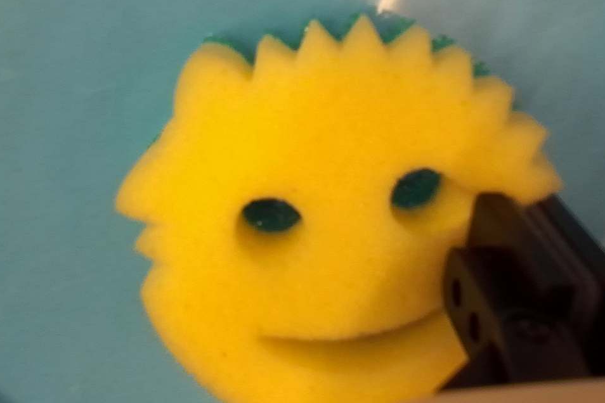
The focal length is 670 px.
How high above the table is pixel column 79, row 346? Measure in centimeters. 0.0 cm.
